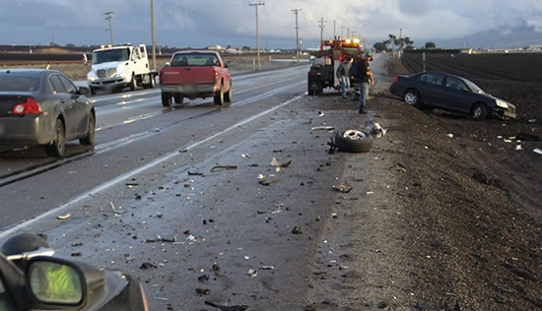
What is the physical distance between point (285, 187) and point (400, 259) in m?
3.67

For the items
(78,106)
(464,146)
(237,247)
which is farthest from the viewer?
(464,146)

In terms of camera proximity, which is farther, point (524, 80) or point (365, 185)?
point (524, 80)

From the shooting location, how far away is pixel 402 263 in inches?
274

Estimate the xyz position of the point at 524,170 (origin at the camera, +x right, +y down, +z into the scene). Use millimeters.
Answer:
(5780, 348, 17013)

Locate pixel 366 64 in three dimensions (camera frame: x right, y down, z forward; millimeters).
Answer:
(2925, -2802, 23065)

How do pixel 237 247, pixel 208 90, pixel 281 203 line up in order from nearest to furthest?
pixel 237 247, pixel 281 203, pixel 208 90

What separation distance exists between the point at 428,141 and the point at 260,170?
306 inches

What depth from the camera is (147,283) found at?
6.25m

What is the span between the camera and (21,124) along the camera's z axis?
42.5 feet

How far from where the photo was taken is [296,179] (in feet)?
36.7

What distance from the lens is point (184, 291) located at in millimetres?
6075

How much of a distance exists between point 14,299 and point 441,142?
18227 millimetres

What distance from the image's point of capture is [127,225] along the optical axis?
8.35 metres

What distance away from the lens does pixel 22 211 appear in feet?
30.0

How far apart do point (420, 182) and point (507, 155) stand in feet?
27.7

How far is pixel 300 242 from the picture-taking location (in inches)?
299

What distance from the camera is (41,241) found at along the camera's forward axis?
3207mm

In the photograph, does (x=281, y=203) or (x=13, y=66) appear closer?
(x=281, y=203)

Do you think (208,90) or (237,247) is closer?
(237,247)

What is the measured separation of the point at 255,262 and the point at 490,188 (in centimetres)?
807

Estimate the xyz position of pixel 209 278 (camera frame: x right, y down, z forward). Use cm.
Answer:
(-53, 106, 645)

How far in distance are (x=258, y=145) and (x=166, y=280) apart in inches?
362
